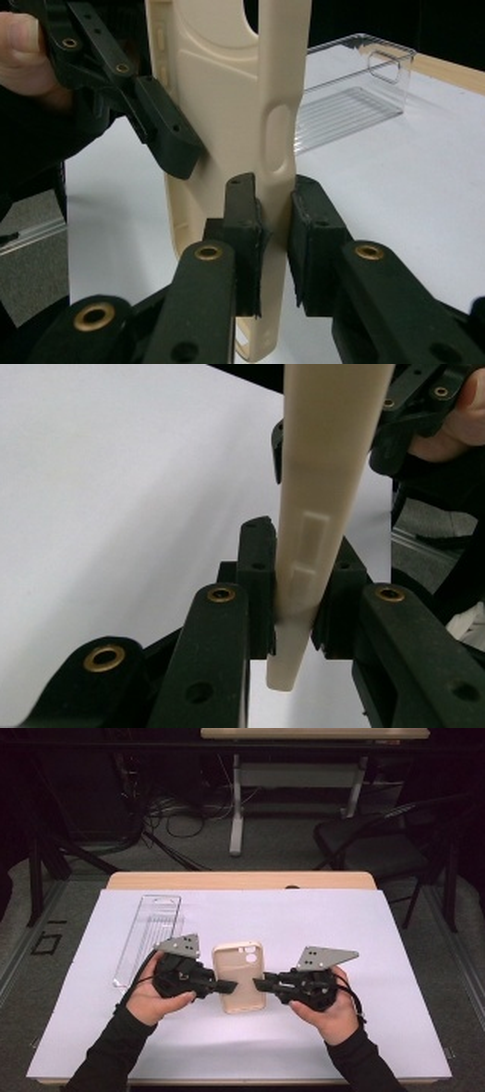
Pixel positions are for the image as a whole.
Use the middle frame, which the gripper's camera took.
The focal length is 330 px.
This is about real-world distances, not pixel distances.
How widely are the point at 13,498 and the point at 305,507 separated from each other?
284 mm

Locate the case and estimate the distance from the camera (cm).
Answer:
(325, 478), 5.5 cm

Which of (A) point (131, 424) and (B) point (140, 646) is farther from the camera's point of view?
(A) point (131, 424)

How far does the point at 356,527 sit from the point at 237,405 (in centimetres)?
23.1

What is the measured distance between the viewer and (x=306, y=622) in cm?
9.1

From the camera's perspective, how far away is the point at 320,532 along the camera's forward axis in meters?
0.065

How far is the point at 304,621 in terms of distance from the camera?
90 mm

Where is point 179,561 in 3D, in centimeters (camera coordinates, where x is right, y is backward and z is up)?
(-4.9, -26.6, -1.3)

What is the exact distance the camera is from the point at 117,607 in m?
0.232

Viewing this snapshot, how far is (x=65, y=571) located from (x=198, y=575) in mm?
93

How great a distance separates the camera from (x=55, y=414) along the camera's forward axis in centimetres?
33.9

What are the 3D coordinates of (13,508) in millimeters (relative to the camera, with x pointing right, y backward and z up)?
(-176, -263, 28)

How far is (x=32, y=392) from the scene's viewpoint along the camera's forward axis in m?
0.352

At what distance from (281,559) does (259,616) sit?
0.019 metres

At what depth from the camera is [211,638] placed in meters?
0.063

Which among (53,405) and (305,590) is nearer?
(305,590)

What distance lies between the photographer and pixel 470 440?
197 mm

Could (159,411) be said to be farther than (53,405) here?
Yes
